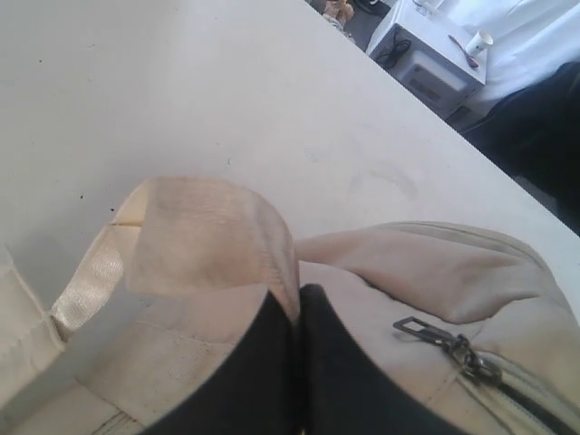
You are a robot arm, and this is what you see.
(1) Figure out whether the spot at (360, 147) or the spot at (407, 14) is nearer the camera.
A. the spot at (360, 147)
B. the spot at (407, 14)
Solution: A.
(2) Is the spot at (226, 19) farther from the camera than the spot at (82, 212), or is it the other way around?
A. the spot at (226, 19)
B. the spot at (82, 212)
Solution: A.
(3) i need the depth for the spot at (213, 145)
A. 1138 millimetres
B. 669 millimetres
C. 393 millimetres
Solution: C.
(4) Looking at this photo, what's the depth of the spot at (408, 194)?
A. 896 millimetres
B. 250 millimetres
C. 1696 millimetres
D. 473 millimetres
Solution: D.
